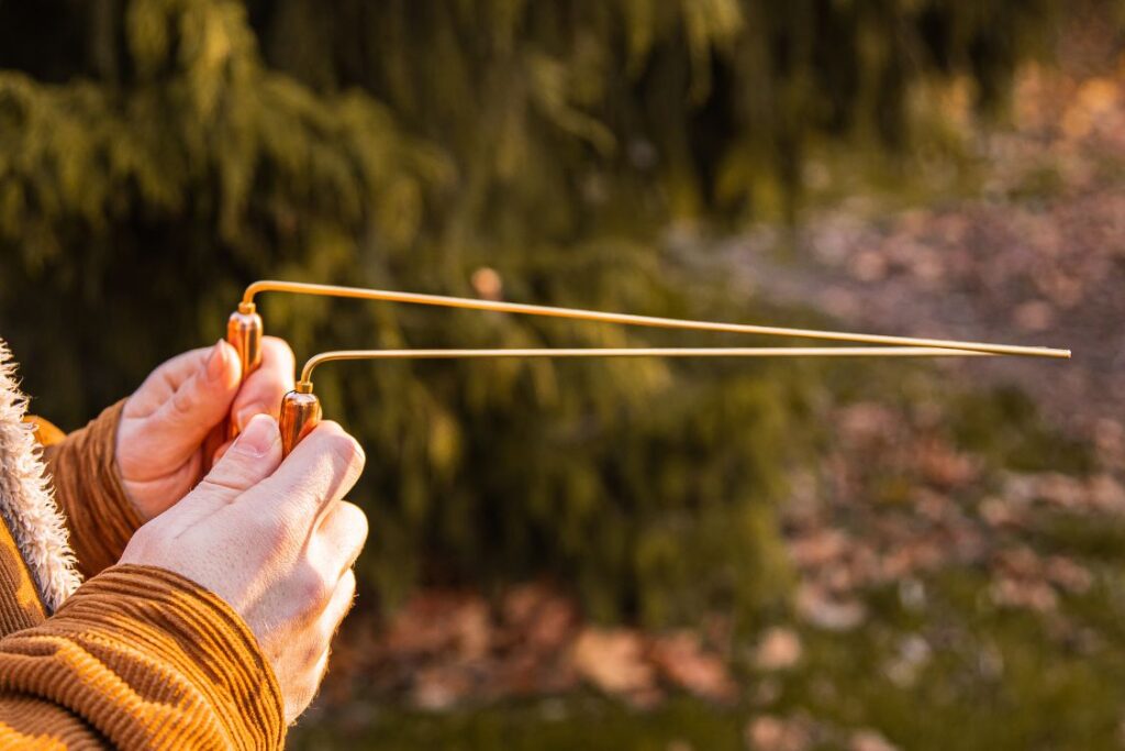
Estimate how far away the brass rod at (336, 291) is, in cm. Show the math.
Edges: (240, 301), (1053, 348)
Real span: about 35.6 cm
Span in pixels = sqrt((1053 - 240)^2 + (348 - 301)^2) = 814 px
Focal length: about 2910 px
Distance = focal length * real span / span in pixels = 2910 * 35.6 / 814 = 127.3 cm
